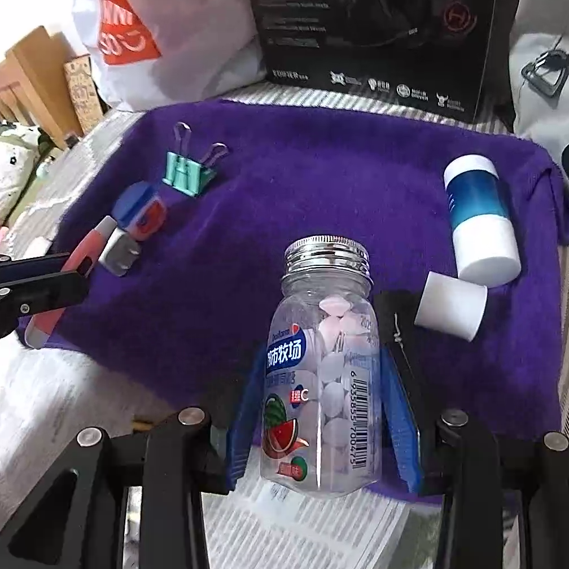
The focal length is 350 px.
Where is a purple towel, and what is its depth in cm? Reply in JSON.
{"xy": [201, 292], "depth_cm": 20.4}
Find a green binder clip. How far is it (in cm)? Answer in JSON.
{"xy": [189, 175], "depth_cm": 24.2}
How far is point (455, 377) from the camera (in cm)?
15.8
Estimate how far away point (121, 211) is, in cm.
20.7
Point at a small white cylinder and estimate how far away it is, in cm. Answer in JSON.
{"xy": [452, 307], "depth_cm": 15.5}
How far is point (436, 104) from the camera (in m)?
0.268
